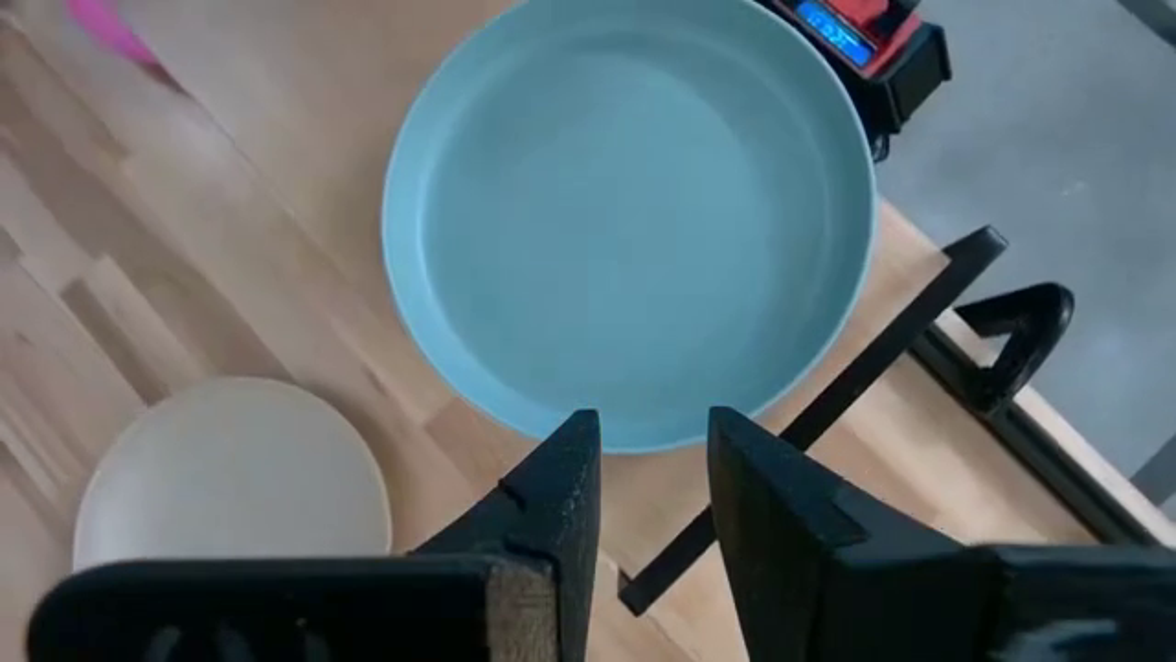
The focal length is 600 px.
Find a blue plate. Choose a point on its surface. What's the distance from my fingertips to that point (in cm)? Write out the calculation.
Where the fingertips would meet: at (658, 435), depth ~ 10.9 cm
Blue plate: at (631, 182), depth ~ 25.3 cm
Forward = object depth - fingertip depth = 25.3 - 10.9 = 14.4 cm
Right of the fingertips ~ 0.2 cm
Down from the fingertips ~ -8.3 cm
Straight-line distance = sqrt(forward**2 + right**2 + down**2) = sqrt(14.4**2 + 0.2**2 + (-8.3)**2) = 16.6 cm
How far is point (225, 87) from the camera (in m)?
0.441
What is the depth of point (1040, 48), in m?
1.320
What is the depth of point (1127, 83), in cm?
130.6
